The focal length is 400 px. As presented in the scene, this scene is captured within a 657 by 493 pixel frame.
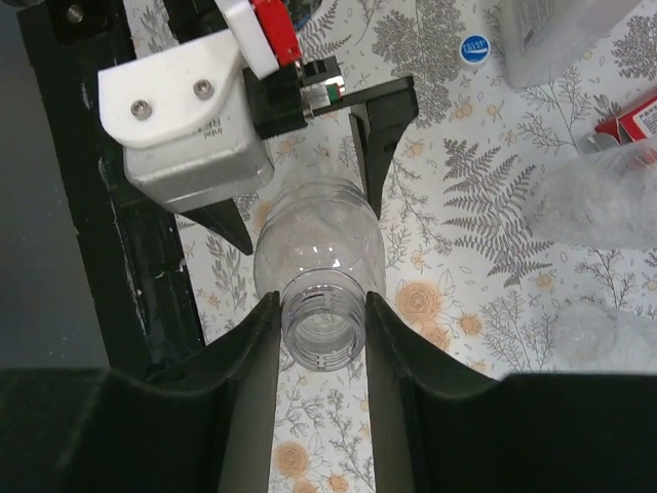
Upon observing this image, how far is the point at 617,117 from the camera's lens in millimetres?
337

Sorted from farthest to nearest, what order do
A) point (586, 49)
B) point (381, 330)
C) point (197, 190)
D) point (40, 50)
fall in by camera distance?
1. point (40, 50)
2. point (586, 49)
3. point (197, 190)
4. point (381, 330)

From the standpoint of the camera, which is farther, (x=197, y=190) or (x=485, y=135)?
(x=485, y=135)

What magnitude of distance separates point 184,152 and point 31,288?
48.7cm

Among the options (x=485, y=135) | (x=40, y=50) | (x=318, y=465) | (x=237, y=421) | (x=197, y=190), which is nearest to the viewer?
(x=237, y=421)

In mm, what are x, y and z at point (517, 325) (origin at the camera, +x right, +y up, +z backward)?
(185, -72, -392)

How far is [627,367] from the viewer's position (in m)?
0.378

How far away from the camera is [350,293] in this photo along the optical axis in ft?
0.481

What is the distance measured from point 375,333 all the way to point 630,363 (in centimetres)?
38.3

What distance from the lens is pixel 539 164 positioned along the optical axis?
383 millimetres

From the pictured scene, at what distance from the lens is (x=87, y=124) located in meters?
0.457

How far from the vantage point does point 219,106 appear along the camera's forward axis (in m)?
0.117

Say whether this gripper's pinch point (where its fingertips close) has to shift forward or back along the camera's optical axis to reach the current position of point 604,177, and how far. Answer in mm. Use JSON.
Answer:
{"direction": "forward", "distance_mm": 98}

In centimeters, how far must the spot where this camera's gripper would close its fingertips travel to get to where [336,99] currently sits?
8.5

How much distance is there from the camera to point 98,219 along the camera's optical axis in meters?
0.460

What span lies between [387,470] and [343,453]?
1.207 ft

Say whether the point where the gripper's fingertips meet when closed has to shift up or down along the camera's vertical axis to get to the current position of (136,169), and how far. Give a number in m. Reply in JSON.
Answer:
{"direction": "up", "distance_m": 0.043}

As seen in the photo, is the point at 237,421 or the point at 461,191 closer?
the point at 237,421

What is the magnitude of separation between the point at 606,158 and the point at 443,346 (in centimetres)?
22.4

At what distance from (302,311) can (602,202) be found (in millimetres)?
218

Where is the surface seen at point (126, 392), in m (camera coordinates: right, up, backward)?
(-0.020, -0.014, -0.040)

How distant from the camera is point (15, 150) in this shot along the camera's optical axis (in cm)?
47.4

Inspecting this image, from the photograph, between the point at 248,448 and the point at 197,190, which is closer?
the point at 248,448

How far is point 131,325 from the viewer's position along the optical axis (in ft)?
1.503

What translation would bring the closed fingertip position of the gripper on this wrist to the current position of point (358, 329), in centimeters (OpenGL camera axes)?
(1.2, -0.8, 0.9)

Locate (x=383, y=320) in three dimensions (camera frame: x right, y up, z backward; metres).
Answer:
(0.015, -0.020, -0.113)

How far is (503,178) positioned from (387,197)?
113 millimetres
